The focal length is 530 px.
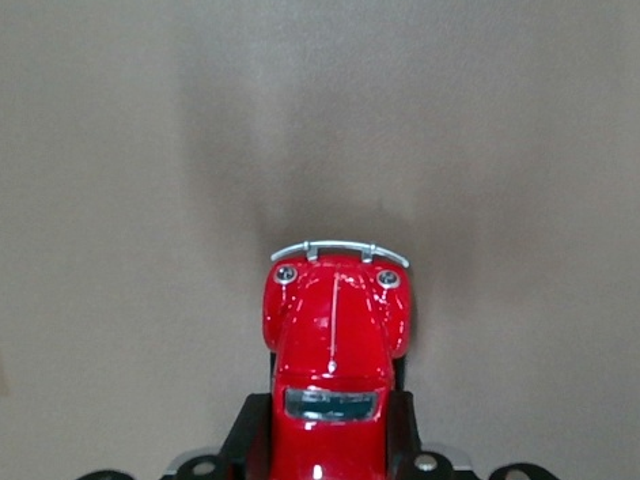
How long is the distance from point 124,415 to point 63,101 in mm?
110

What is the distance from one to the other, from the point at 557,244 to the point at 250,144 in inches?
4.12

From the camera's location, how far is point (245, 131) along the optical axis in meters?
0.170

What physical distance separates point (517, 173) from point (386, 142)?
0.141ft

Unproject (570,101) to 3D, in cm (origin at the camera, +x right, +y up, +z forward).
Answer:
(7.8, 4.3, 15.7)

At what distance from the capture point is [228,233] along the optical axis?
0.581 feet

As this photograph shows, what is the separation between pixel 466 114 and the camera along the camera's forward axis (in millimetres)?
161

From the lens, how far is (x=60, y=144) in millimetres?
177

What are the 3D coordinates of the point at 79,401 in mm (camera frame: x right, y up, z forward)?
(-85, -57, 195)

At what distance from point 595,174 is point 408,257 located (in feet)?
0.215

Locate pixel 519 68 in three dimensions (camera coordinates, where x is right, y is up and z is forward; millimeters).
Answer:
(62, 53, 157)

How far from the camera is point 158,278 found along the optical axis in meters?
0.183

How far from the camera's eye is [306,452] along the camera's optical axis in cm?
14.3

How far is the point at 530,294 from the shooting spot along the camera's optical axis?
170mm

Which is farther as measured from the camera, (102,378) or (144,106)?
(102,378)

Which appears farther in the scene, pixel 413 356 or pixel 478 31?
pixel 413 356

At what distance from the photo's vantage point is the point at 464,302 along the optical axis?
173mm

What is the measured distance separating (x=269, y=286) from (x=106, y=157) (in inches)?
2.77

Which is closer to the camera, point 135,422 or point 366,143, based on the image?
point 366,143

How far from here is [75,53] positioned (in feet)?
0.560
